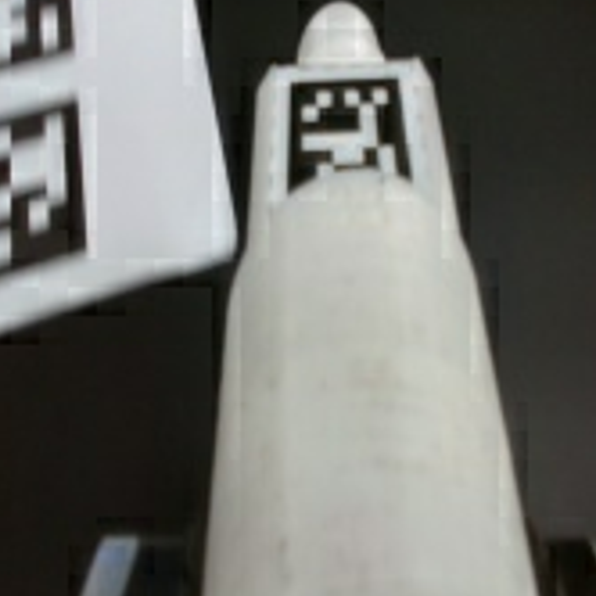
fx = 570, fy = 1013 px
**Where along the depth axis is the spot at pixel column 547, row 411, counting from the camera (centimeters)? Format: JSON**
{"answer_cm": 18.1}

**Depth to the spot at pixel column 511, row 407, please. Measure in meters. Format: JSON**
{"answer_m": 0.181}

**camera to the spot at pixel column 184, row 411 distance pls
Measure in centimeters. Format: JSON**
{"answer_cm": 17.5}

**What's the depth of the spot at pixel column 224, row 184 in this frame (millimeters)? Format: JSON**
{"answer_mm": 207}

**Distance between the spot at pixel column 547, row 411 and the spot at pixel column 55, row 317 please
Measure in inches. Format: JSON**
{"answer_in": 6.2}

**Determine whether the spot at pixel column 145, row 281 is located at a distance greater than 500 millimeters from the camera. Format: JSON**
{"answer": false}

